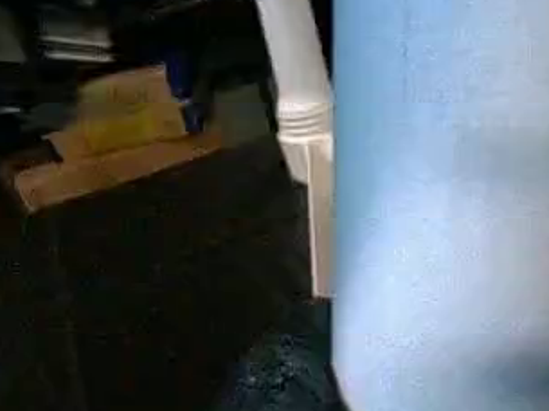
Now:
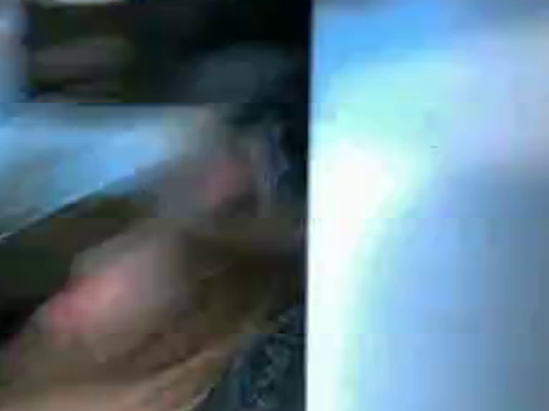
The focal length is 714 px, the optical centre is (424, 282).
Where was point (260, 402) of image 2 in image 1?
on the gripper
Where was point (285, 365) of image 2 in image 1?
on the gripper
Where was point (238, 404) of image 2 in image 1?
on the gripper
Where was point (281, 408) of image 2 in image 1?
on the gripper
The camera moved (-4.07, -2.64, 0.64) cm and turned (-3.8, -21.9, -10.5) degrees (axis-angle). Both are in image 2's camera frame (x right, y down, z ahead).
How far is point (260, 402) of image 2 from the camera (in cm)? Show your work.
Same point in image 1: it moves with the camera, so can't triangulate
Estimated depth ≈ 7.5 cm
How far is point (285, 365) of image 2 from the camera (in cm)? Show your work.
Same point in image 1: it moves with the camera, so can't triangulate
Estimated depth ≈ 8.0 cm
